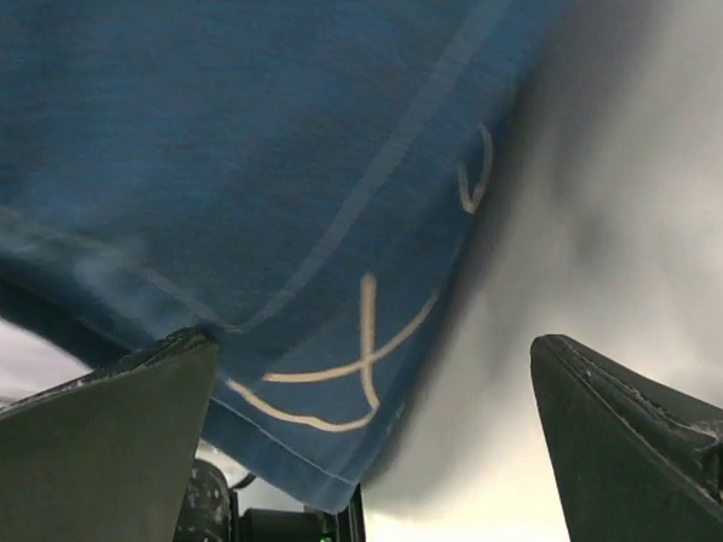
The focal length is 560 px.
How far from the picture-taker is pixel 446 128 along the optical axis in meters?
0.144

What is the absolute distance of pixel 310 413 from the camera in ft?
0.699

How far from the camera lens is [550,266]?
24.4cm

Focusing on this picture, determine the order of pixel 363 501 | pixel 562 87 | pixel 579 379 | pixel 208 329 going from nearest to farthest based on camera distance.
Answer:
pixel 579 379 → pixel 208 329 → pixel 562 87 → pixel 363 501

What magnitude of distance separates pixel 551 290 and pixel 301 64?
0.515ft

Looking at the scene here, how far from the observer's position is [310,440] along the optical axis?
0.229m

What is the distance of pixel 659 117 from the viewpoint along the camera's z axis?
0.670 feet

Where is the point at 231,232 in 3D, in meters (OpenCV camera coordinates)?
(-0.033, -0.010, 0.144)

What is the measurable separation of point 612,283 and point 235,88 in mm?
153

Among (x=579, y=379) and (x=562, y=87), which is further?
(x=562, y=87)

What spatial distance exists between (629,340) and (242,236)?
0.137m

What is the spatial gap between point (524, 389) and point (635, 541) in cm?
15.4

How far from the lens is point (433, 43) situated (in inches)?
5.20

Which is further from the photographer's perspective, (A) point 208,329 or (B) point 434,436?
(B) point 434,436

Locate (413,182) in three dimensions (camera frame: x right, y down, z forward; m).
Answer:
(0.014, -0.024, 0.150)

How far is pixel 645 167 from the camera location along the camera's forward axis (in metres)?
0.205

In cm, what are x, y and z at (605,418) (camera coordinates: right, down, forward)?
(4.5, 2.7, 10.0)

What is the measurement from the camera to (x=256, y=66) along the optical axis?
0.127 metres

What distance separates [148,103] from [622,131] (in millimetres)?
181

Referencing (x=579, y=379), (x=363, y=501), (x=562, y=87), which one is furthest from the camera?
(x=363, y=501)

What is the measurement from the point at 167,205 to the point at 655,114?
178 millimetres

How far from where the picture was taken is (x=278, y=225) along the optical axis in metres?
0.146
